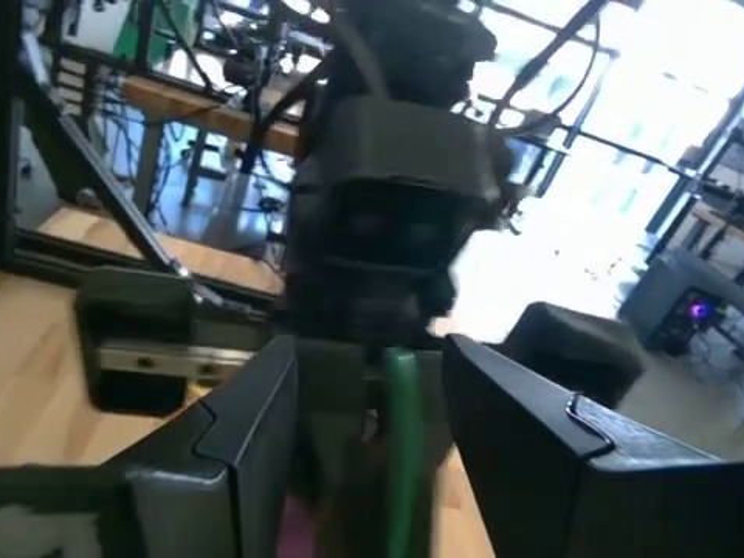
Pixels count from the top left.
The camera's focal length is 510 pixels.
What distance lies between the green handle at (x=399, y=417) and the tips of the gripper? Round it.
The fingertips are 3 centimeters from the green handle at (x=399, y=417).

